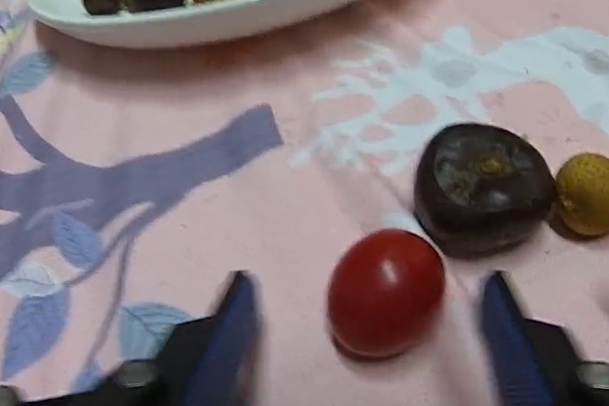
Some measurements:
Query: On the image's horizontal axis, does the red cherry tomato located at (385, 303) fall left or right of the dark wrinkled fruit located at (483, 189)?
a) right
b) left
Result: b
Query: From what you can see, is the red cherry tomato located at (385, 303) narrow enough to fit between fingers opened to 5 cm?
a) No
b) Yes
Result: b
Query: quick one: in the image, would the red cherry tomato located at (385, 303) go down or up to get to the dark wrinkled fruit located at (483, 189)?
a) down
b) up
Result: b
